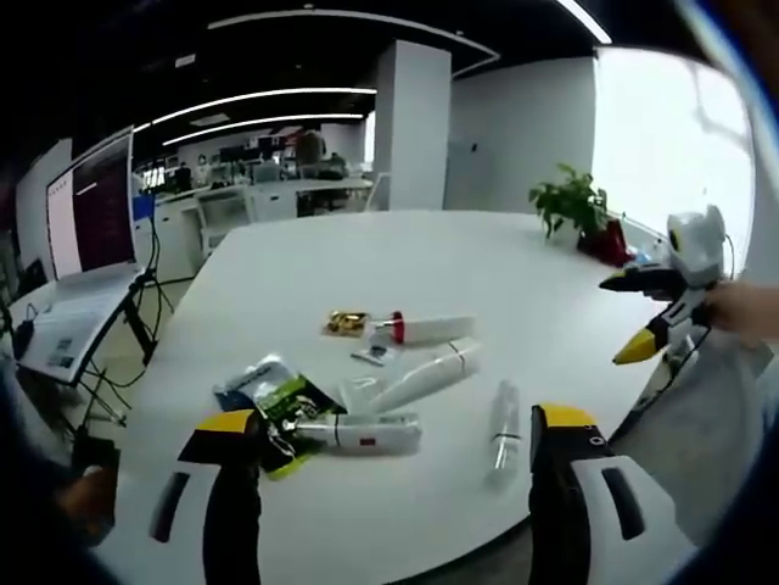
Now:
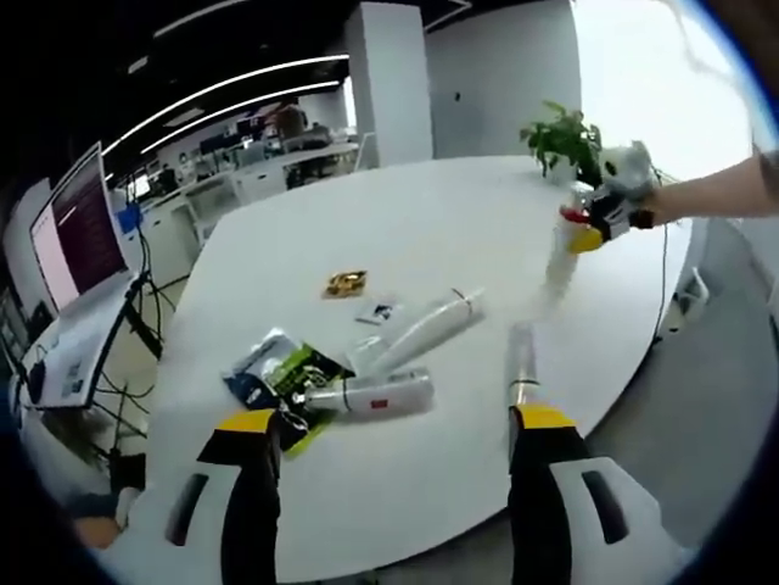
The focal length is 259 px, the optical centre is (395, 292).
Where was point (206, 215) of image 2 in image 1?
[215, 223]
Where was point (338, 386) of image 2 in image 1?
[330, 420]
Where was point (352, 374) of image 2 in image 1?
[344, 411]
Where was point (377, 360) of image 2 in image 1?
[371, 400]
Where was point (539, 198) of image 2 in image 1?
[542, 260]
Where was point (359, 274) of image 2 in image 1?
[360, 316]
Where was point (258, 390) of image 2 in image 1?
[249, 410]
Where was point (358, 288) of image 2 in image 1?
[358, 329]
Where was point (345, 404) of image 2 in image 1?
[335, 437]
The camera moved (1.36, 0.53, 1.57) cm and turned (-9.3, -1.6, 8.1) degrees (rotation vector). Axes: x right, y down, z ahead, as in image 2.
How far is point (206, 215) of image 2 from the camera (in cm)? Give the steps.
Same point in image 1: (215, 223)
Lens distortion: too large to triangulate
Estimated depth ≈ 151.9 cm
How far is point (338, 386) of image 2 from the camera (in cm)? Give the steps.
Same point in image 1: (330, 420)
Lens distortion: too large to triangulate
Estimated depth ≈ 23.2 cm
